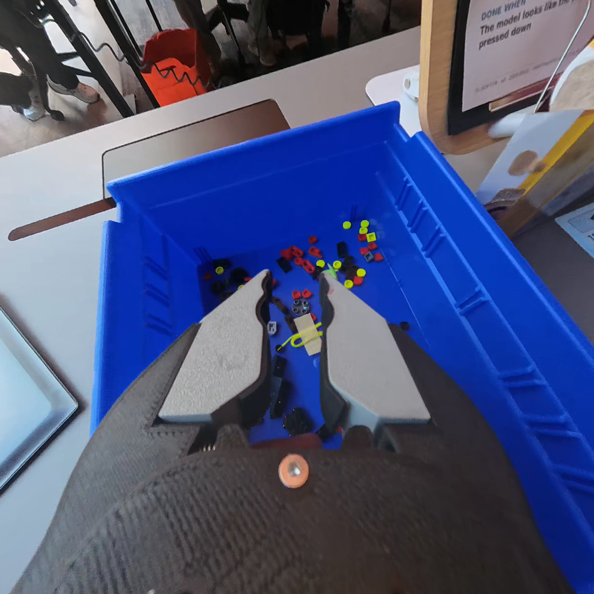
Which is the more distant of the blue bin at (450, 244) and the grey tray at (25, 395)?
the grey tray
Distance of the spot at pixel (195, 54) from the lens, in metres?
1.492 m
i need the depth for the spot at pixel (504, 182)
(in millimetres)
144 mm
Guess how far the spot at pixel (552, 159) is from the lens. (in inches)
5.0 in
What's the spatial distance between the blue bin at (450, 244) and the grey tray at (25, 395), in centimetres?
35.4 cm
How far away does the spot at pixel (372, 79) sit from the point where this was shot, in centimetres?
35.0 cm
